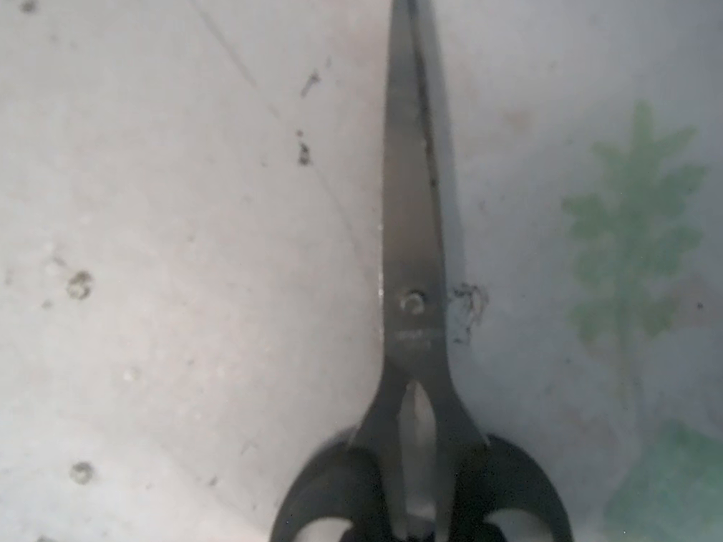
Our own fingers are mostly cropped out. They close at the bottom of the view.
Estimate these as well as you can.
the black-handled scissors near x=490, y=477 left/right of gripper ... right
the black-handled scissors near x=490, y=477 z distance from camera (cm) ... 8
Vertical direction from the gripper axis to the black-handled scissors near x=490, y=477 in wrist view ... up
